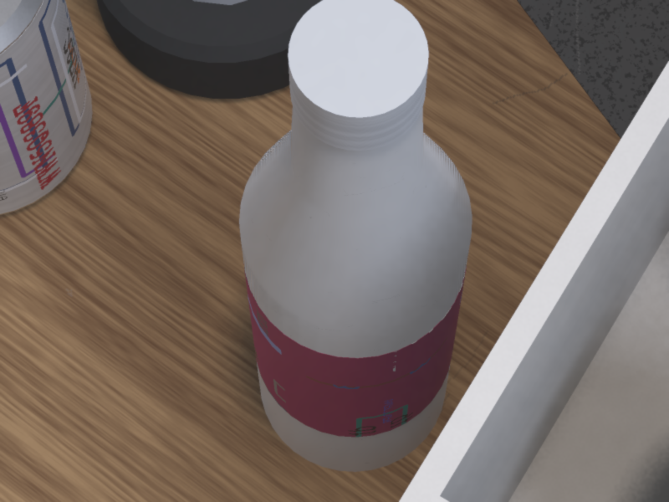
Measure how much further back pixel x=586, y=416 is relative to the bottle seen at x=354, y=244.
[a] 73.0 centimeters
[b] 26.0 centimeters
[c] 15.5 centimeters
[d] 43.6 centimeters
[c]

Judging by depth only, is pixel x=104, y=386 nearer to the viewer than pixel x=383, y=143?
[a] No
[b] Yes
[a]

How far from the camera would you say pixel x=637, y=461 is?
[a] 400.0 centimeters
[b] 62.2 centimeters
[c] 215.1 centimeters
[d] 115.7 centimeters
[b]

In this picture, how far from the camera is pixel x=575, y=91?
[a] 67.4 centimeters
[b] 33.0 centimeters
[a]

